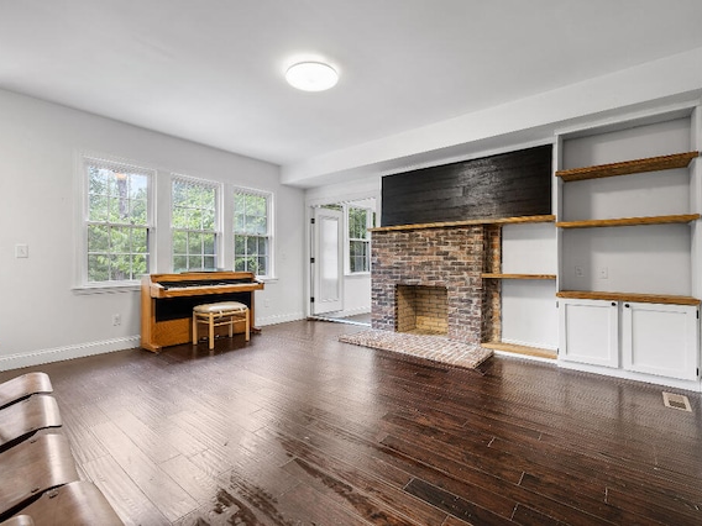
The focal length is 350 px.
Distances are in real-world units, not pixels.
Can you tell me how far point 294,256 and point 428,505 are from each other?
5428 millimetres

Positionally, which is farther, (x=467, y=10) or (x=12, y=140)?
(x=12, y=140)

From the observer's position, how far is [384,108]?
13.2ft

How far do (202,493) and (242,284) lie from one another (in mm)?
3704

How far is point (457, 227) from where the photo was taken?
15.1ft

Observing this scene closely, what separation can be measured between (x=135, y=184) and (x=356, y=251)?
4457mm

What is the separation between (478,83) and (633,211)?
2.05 meters

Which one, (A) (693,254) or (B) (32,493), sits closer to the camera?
(B) (32,493)

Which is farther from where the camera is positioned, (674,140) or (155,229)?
(155,229)

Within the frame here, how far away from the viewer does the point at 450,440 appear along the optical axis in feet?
7.25

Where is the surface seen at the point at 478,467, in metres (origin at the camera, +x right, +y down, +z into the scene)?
(0.70, 1.12, 1.92)

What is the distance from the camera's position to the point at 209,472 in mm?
1869

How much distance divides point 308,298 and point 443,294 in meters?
2.68

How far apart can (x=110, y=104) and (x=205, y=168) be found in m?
1.52

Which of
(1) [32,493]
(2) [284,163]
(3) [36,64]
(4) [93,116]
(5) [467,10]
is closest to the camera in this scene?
(1) [32,493]

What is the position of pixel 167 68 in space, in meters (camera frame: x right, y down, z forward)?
(-1.68, -1.78, 3.18)

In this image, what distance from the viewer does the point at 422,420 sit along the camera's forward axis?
247 cm

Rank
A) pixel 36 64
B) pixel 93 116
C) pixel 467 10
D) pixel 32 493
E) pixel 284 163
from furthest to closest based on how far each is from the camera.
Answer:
pixel 284 163, pixel 93 116, pixel 36 64, pixel 467 10, pixel 32 493

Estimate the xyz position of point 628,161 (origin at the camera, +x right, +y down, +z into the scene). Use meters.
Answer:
(2.69, -0.99, 3.43)

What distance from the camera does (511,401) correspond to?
2.82 meters

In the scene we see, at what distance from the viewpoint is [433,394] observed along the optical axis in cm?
295

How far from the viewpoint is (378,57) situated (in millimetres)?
3021

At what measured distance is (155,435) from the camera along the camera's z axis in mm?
2252
